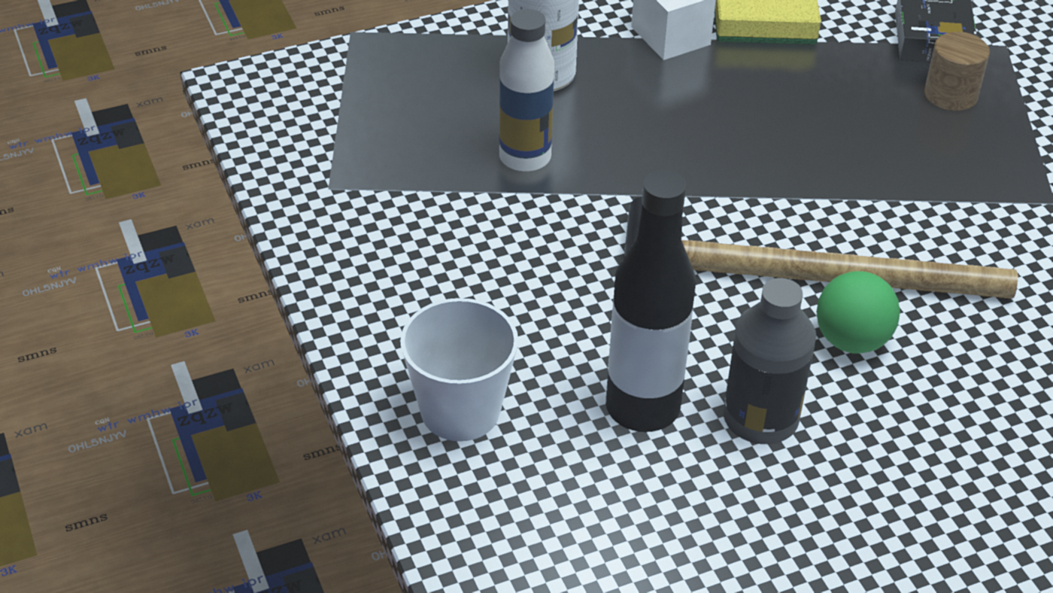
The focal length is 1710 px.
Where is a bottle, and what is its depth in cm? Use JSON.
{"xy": [769, 366], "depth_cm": 126.6}
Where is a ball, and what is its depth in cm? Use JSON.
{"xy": [858, 312], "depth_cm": 135.3}
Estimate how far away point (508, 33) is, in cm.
161.0
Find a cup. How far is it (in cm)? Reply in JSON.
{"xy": [459, 354], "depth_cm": 134.9}
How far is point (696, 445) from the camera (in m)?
1.326
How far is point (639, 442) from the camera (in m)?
1.328
